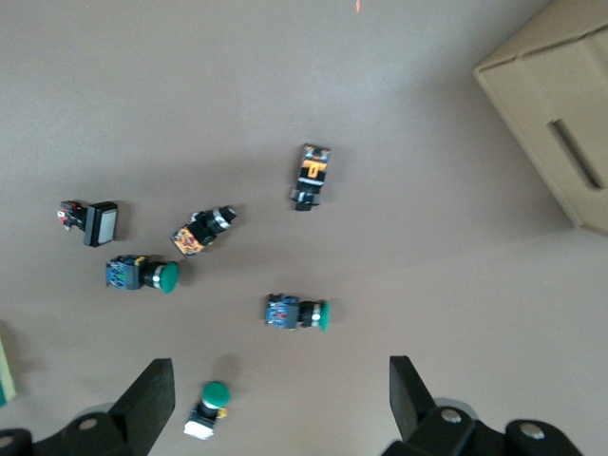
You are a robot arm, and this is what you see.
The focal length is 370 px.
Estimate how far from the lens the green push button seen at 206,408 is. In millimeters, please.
493

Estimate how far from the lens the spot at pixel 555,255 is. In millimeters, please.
471

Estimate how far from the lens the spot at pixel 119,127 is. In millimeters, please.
423

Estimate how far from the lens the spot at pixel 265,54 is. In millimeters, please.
404

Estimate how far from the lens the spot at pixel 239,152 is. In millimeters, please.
432

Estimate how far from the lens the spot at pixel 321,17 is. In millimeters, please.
395

